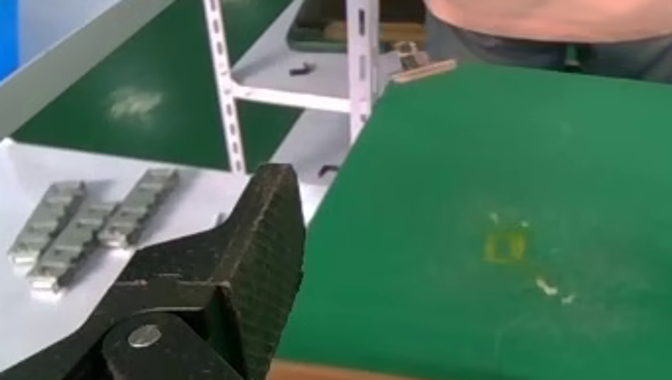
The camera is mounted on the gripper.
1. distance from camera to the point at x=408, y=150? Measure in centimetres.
80.4
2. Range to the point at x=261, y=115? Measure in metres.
2.351
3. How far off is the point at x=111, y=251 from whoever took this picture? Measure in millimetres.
909
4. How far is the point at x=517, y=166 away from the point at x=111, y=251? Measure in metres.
0.411
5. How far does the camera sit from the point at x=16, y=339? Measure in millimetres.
823
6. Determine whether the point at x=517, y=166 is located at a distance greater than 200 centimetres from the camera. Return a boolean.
False
